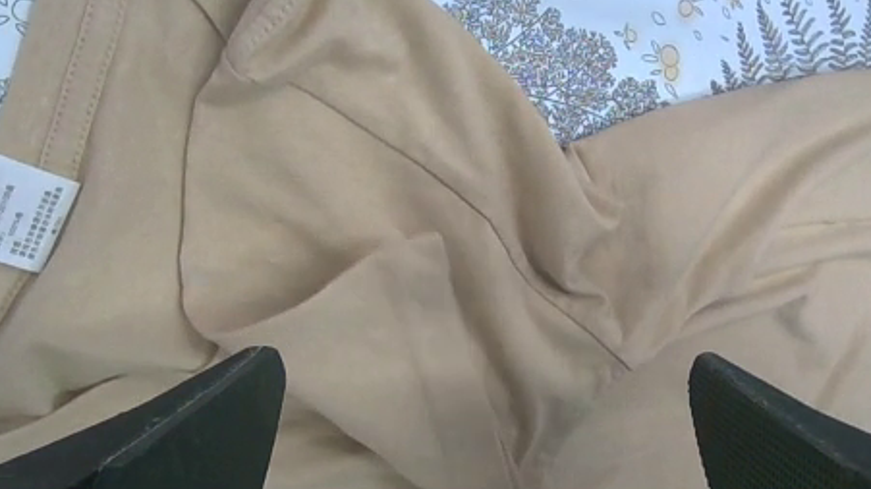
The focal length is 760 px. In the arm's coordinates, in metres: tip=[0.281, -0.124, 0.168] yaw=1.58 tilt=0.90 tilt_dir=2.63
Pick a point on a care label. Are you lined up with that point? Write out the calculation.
Care label: at (4, 217)
Where the gripper would land if lowered vertically: (270, 282)
Gap right in the picture ≈ -0.080 m
Gap up in the picture ≈ 0.026 m
Picture right, in the arm's axes = (cos(yaw), sin(yaw)) = (cos(1.58), sin(1.58)) = (-0.009, 1.000)
Picture up, in the arm's axes = (-sin(yaw), cos(yaw)) = (-1.000, -0.009)
Move = gap right · picture right + gap up · picture up = -0.080 · (-0.009, 1.000) + 0.026 · (-1.000, -0.009) = (-0.025, -0.080) m
Goal = tip + move = (0.281, -0.124) + (-0.025, -0.080) = (0.256, -0.204) m
Distance to move = √((-0.025)² + (-0.080)²) = 0.084 m
Lined up (within 0.02 m)? 0.084 ≥ 0.02, so no
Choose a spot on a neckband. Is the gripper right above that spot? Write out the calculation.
Neckband: at (271, 8)
Where the gripper would land if lowered vertically: (270, 282)
Gap right in the picture ≈ 0.000 m
Gap up in the picture ≈ 0.093 m
Picture right, in the arm's axes = (cos(yaw), sin(yaw)) = (cos(1.58), sin(1.58)) = (-0.009, 1.000)
Picture up, in the arm's axes = (-sin(yaw), cos(yaw)) = (-1.000, -0.009)
Move = gap right · picture right + gap up · picture up = 0.000 · (-0.009, 1.000) + 0.093 · (-1.000, -0.009) = (-0.093, -0.001) m
Goal = tip + move = (0.281, -0.124) + (-0.093, -0.001) = (0.188, -0.125) m
Distance to move = √((-0.093)² + (-0.001)²) = 0.093 m
Lined up (within 0.02 m)? 0.093 ≥ 0.02, so no
